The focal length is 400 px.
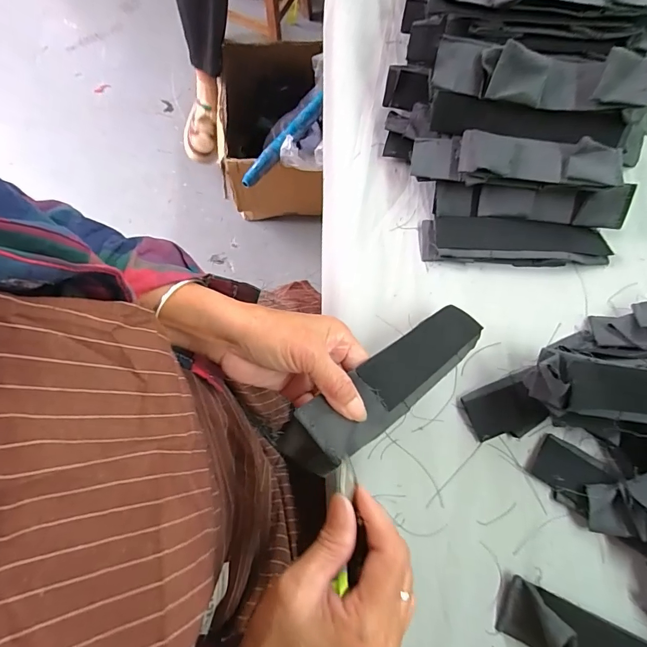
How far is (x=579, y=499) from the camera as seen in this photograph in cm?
35.1

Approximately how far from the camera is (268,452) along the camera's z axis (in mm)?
448

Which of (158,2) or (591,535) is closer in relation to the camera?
(591,535)

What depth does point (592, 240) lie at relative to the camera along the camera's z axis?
428 millimetres

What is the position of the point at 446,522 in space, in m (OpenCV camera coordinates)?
(0.108, 0.176, 0.355)

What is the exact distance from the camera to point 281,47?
1143 millimetres

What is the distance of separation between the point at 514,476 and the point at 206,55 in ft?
4.130

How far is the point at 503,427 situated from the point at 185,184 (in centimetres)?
123.0

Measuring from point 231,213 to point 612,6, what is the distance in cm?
107.4

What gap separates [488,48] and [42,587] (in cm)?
50.1

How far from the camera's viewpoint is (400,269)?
1.398 ft

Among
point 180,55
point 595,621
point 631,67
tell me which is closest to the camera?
point 595,621

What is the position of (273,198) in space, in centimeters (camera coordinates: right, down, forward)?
(-13.7, -34.5, 111.1)

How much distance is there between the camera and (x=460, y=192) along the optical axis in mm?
421

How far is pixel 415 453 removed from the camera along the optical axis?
1.219 feet

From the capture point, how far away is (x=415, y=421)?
1.235 feet

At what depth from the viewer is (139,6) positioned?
1.501 metres

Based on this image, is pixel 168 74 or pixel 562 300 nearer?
pixel 562 300

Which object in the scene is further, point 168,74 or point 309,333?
point 168,74

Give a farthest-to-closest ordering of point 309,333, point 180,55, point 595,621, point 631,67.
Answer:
point 180,55, point 631,67, point 595,621, point 309,333

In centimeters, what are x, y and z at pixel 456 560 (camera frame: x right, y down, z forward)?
(11.5, 20.5, 34.8)

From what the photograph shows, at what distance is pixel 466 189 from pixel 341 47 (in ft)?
0.921

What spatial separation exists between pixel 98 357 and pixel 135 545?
0.284ft
